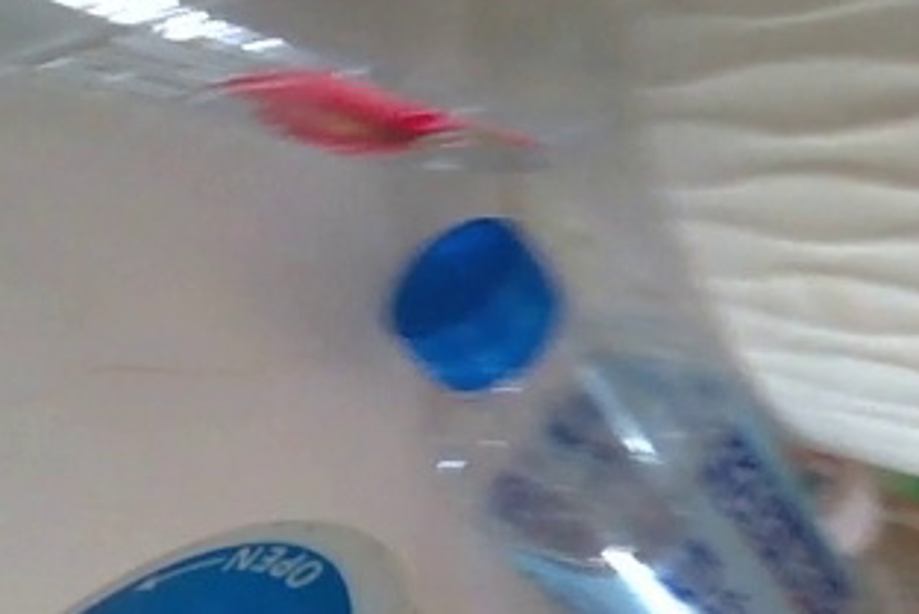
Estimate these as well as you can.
Question: Estimate, in the real 3D scene, the distance from the blue-labelled bottle seen at (606, 439) to the blue cap seen at (477, 307).
Answer: 1.7 inches.

Question: what is distance of the blue-labelled bottle seen at (606, 439) to the camera
Answer: 9.5 inches.

Question: Determine the physical width of the blue cap seen at (477, 307).
Answer: 1.2 inches.

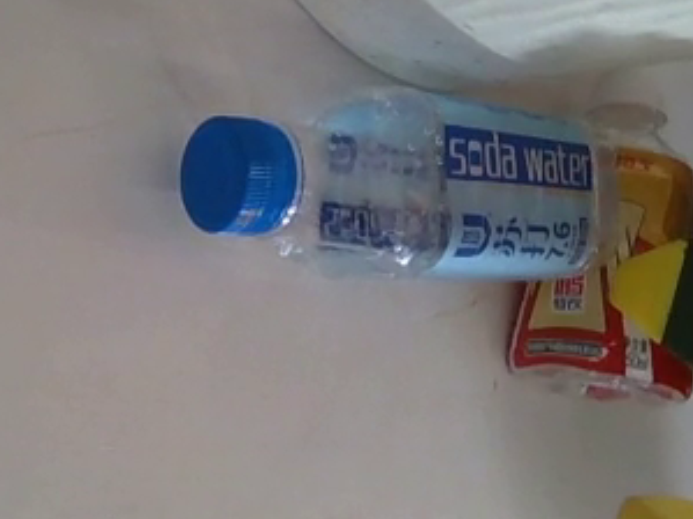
Question: Estimate, in the real 3D scene, the distance from the bottle seen at (409, 184) to the blue cap seen at (237, 172).
Answer: 2.1 inches.

Question: what is distance of the blue cap to the camera
Answer: 9.2 inches.

Question: Determine the physical width of the bottle seen at (409, 184).
Answer: 2.1 inches.

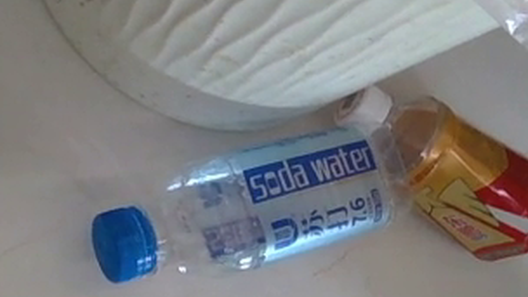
Question: Estimate, in the real 3D scene, the distance from the blue cap seen at (125, 245) to the blue-capped bottle seen at (252, 207).
Answer: 2.3 inches.

Question: what is distance of the blue cap to the camera
Answer: 11.4 inches.

Question: Determine the physical width of the blue-capped bottle.
Answer: 2.0 inches.

